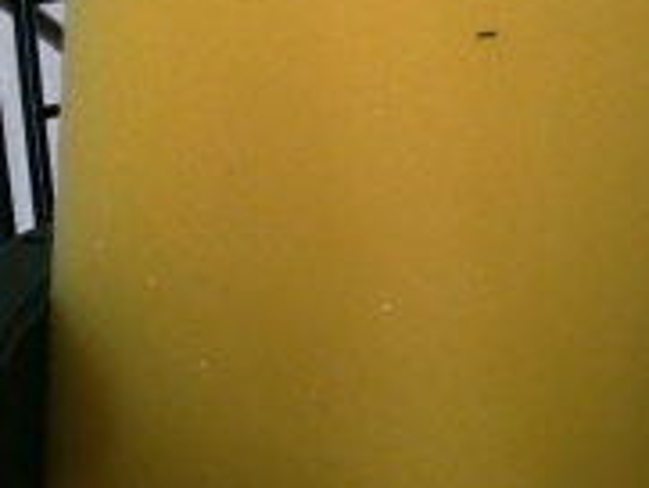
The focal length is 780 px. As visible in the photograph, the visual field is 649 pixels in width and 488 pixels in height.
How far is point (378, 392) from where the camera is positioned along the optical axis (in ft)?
0.226

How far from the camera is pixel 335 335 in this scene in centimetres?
6.8

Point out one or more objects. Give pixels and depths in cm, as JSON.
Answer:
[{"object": "sponge", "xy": [403, 224], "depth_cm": 6.7}]

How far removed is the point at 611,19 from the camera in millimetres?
66

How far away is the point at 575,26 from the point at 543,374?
1.20 inches

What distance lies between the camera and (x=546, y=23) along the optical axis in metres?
0.065

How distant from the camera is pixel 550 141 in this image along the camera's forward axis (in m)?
0.067

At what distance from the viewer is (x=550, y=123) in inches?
2.62

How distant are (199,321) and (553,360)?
0.104ft

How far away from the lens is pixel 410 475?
0.228 feet

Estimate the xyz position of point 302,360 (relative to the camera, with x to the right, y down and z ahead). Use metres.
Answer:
(-0.002, 0.010, 0.069)

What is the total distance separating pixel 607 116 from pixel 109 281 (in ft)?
0.150

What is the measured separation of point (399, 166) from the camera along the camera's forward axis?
0.066 m

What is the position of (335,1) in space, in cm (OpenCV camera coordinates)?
(0.1, -2.0, 6.4)
